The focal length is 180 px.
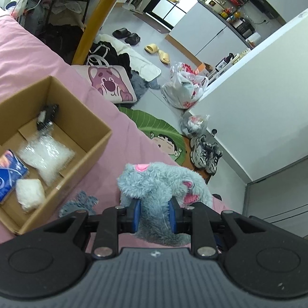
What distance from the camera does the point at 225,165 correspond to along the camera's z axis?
1.418 m

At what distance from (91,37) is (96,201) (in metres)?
0.849

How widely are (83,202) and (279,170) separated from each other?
5.114 ft

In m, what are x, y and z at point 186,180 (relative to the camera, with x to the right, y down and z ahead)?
(0.029, 0.023, 0.151)

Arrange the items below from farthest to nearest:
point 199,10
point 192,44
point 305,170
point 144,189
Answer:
point 192,44 → point 199,10 → point 305,170 → point 144,189

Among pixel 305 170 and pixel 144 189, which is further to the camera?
pixel 305 170

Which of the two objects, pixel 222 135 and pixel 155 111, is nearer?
pixel 155 111

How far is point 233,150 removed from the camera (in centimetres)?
136.9

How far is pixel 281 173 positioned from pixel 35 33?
2.098 metres

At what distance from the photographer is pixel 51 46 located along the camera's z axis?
0.764m

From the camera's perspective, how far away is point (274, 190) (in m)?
1.174

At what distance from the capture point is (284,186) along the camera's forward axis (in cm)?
110.2

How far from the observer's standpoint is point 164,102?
51.29 inches

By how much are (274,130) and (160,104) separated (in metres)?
0.886

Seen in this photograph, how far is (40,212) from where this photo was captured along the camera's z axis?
0.152 metres

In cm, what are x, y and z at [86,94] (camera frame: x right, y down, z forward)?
(-14.8, -13.3, 35.5)

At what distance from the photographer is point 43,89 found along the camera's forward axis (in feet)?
0.796

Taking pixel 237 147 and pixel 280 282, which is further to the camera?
pixel 237 147

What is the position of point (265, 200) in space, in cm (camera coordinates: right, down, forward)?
(91.0, 36.9, 120.5)

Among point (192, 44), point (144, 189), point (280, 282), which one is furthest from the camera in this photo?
point (192, 44)

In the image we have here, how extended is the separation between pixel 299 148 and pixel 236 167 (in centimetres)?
60.6

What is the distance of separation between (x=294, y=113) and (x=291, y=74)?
0.932 feet

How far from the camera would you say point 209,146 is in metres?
1.153
